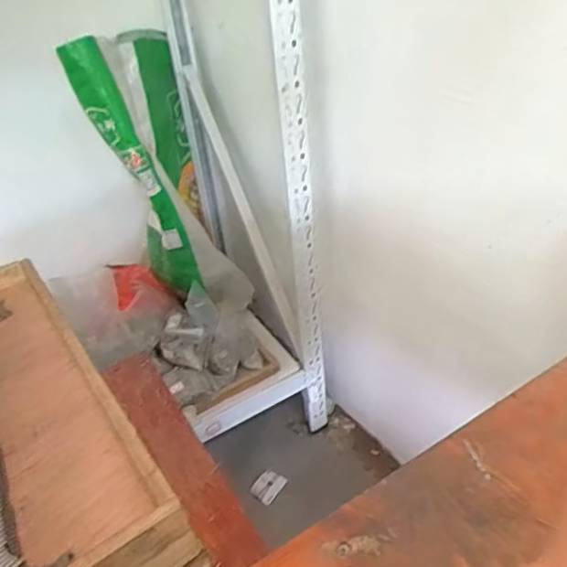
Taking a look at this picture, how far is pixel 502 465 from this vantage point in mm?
369

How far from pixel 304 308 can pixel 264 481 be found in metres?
0.429

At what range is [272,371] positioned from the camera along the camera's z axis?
46.74 inches

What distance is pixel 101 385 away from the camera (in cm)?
42.1

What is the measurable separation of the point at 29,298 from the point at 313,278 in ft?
1.950

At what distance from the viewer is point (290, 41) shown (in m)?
0.791

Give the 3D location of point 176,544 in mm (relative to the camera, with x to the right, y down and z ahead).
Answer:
(-69, 170, 343)

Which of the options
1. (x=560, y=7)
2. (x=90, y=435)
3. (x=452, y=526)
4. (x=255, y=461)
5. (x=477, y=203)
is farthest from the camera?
(x=255, y=461)

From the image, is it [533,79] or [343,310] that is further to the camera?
[343,310]

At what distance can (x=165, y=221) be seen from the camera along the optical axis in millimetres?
1097

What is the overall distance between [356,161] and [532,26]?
43.3 centimetres

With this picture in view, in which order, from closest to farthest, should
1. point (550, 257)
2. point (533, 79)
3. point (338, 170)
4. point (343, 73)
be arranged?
point (533, 79), point (550, 257), point (343, 73), point (338, 170)

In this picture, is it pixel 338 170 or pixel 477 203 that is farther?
pixel 338 170

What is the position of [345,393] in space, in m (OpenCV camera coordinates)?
(0.147, 0.262, 1.250)

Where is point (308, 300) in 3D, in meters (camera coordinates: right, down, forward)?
(0.051, 0.035, 1.078)

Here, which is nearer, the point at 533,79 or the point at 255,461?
the point at 533,79

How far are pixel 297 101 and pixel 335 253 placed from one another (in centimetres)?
32.6

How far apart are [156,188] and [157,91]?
10.43 inches

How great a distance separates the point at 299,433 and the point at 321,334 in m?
0.335

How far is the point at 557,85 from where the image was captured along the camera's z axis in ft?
1.866

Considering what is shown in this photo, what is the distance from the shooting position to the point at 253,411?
115.9 cm

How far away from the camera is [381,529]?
0.340 m

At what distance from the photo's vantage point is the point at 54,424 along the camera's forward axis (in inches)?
16.67
